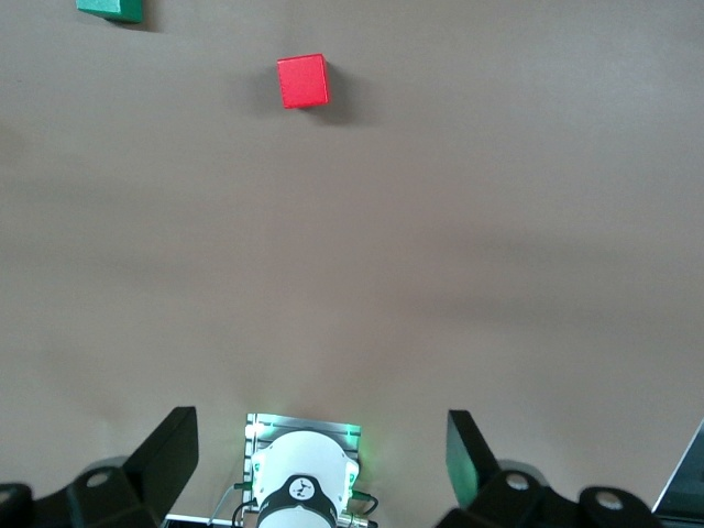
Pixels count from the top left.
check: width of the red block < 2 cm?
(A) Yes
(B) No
B
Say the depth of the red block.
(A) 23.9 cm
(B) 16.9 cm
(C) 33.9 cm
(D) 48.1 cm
D
